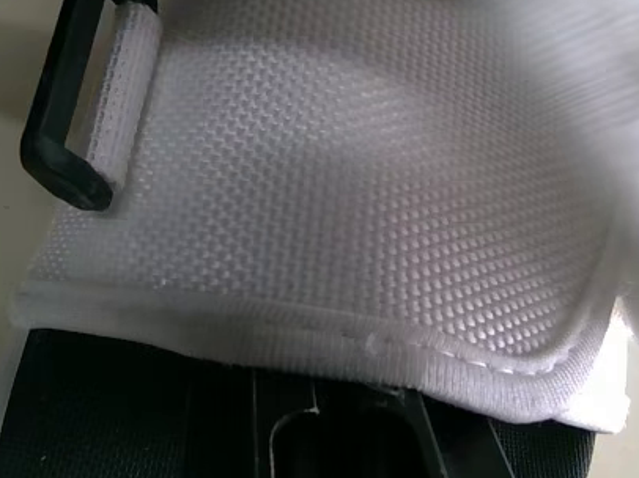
Estimate the camera's range to point (87, 148). A rough figure will do. Answer: 8 cm
Let me know the depth of point (567, 24). A rough figure will do. Answer: 9 cm
Point (561, 202) to point (260, 318), how far? A rough figure will do. Answer: 4 cm
What's the distance to point (282, 346) from the camera position? A rough figure will do. Answer: 7 cm
Please give distance of point (87, 148) from point (567, 24). A rough figure will do. Answer: 7 cm
